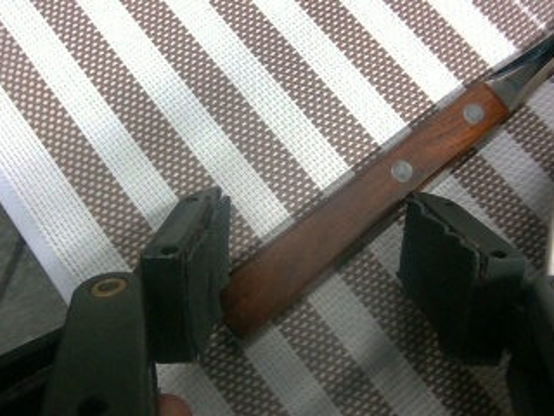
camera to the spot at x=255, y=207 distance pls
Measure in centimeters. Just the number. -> 11
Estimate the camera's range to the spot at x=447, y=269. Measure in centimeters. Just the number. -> 7
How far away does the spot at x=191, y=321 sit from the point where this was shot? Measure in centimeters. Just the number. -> 7
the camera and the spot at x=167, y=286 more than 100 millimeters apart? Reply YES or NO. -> NO
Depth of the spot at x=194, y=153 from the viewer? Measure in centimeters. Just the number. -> 11
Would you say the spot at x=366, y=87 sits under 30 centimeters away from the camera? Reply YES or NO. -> YES
